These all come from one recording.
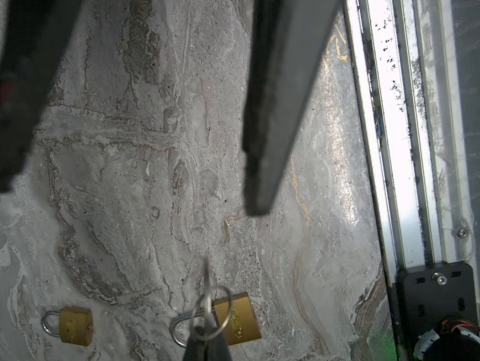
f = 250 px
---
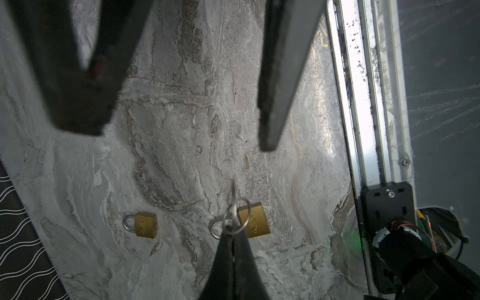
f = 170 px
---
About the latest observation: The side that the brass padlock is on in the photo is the left.
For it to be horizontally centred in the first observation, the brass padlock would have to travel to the right.
